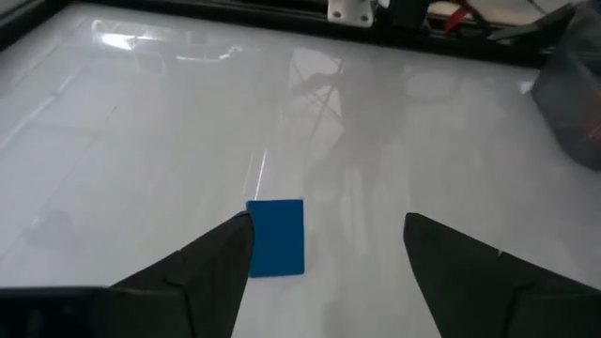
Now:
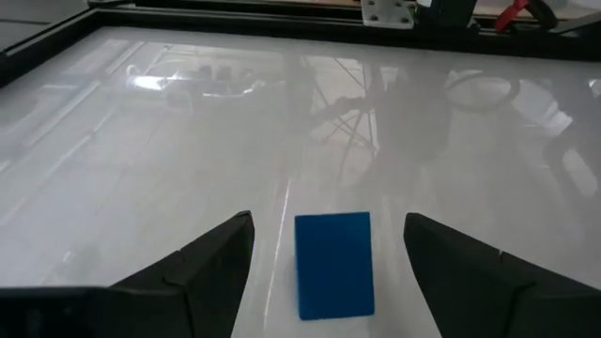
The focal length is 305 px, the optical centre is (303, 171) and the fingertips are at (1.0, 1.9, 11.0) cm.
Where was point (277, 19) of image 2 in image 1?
[245, 8]
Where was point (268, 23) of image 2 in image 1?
[236, 11]
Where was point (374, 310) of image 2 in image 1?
[304, 269]
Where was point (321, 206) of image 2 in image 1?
[294, 176]
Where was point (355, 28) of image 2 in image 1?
[319, 23]
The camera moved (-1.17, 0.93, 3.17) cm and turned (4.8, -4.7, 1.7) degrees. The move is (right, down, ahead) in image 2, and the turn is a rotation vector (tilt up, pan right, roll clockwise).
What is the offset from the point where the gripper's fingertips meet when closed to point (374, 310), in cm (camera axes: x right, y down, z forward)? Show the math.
Match in image 1: (304, 269)
Lens distortion: small
Without the rotation = (304, 269) rotated by (-4.8, 4.7, -1.7) degrees = (333, 298)
Disparity in x = 333 - 374 = -41 px
Pixels from centre = 333 - 303 = 30 px
Depth = (focal length × move right - pixels from centre × move ahead) / disparity = (305 × (-1.17) - 30 × 3.17) / (-41) = (-356.85 - 95.1) / (-41) = -451.95 / (-41) = 11.0 cm
Right of the camera = (x - centre x) × depth / focal length = (374 - 303) × 11.0 / 305 = 2.6 cm
Down from the camera = (y - centre y) × depth / focal length = (310 - 171) × 11.0 / 305 = 5.0 cm
Offset = (right, down, depth) - fingertips = (2.6, 5.0, 11.0) - (1.0, 1.9, 11.0) = (1.6, 3.1, 0.0) cm
Between the fingers? no
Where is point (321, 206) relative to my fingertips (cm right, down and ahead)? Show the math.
Match in image 1: (294, 176)
Lens distortion: small
Without the rotation = (294, 176) rotated by (-4.8, 4.7, -1.7) degrees = (320, 202)
Disparity in y = 202 - 206 = -4 px, too small to triangulate
Depth by eye ≈ 15.8 cm
Right of the camera = (x - centre x) × depth / focal length = (321 - 303) × 15.8 / 305 = 0.9 cm
Down from the camera = (y - centre y) × depth / focal length = (206 - 171) × 15.8 / 305 = 1.8 cm
Offset = (right, down, depth) - fingertips = (0.9, 1.8, 15.8) - (1.0, 1.9, 11.0) = (-0.1, -0.1, 4.8) cm
Between the fingers? no
